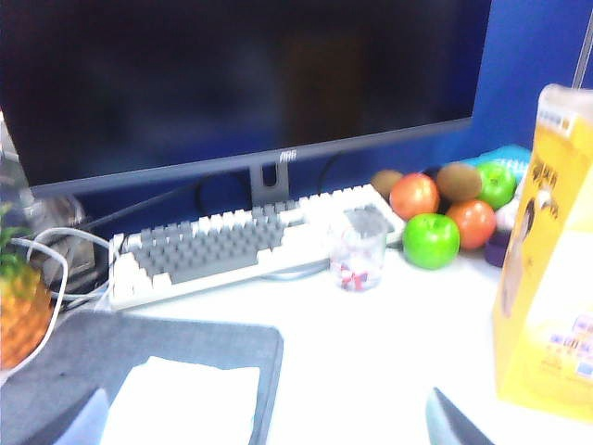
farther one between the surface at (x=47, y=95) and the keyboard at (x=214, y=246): the keyboard at (x=214, y=246)
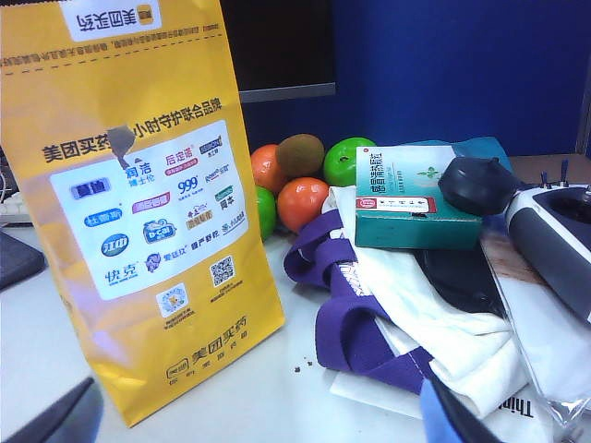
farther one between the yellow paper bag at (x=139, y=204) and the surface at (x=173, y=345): the surface at (x=173, y=345)
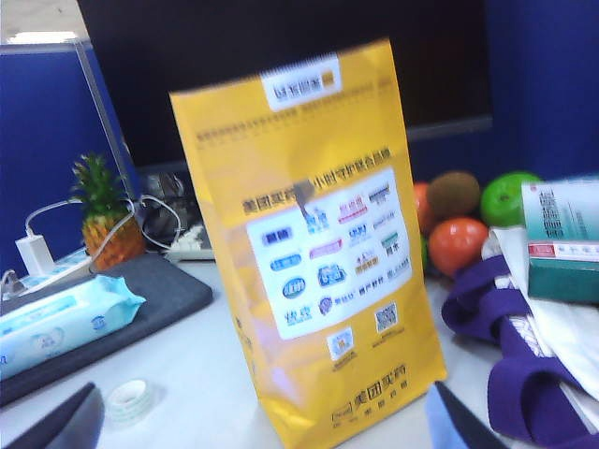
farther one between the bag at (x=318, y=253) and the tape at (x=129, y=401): the tape
